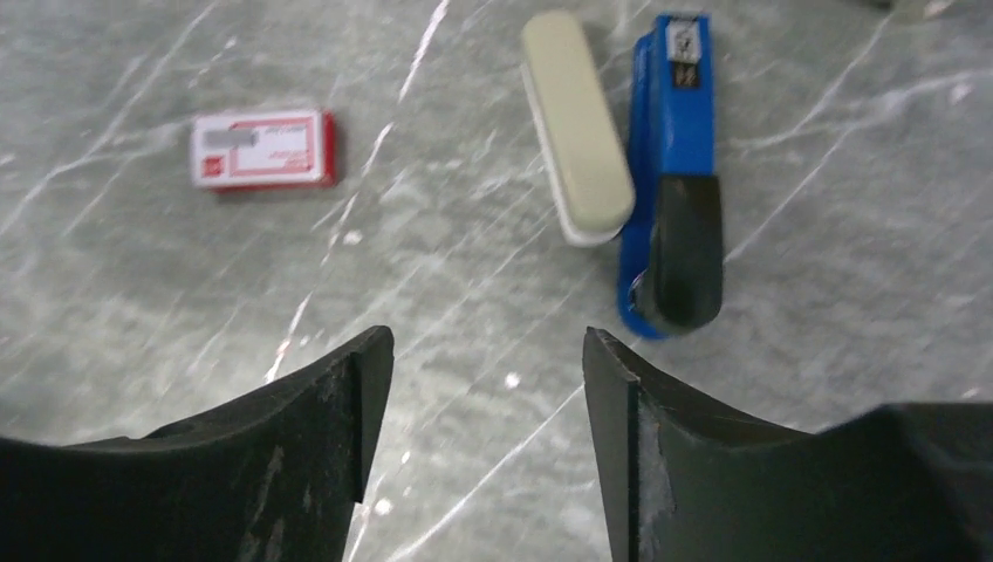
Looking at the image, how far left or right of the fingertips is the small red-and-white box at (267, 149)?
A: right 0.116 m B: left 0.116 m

B

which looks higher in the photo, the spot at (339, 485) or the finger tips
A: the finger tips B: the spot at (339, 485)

A

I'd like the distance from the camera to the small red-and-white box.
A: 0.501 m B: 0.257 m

B

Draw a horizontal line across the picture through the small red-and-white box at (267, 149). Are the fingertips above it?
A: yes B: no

B

